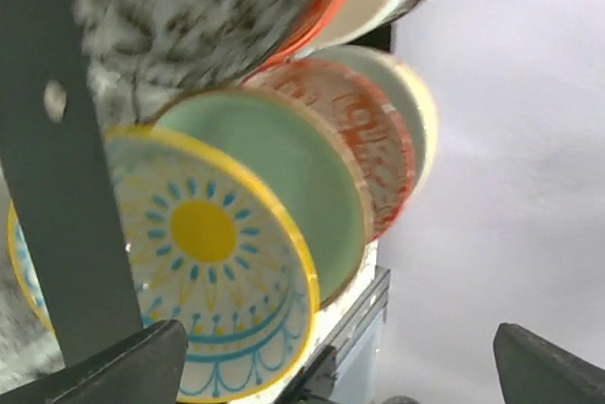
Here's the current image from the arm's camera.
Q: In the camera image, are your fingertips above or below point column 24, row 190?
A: below
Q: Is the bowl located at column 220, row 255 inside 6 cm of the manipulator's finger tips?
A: nope
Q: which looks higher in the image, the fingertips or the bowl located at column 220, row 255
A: the bowl located at column 220, row 255
